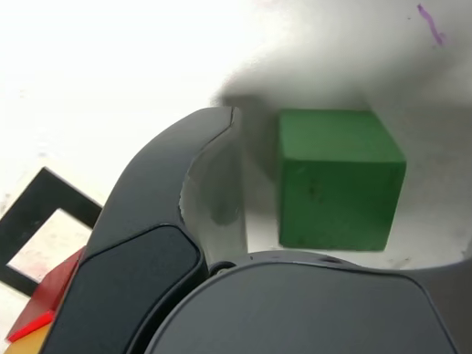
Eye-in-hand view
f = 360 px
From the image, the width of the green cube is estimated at 4 centimeters.
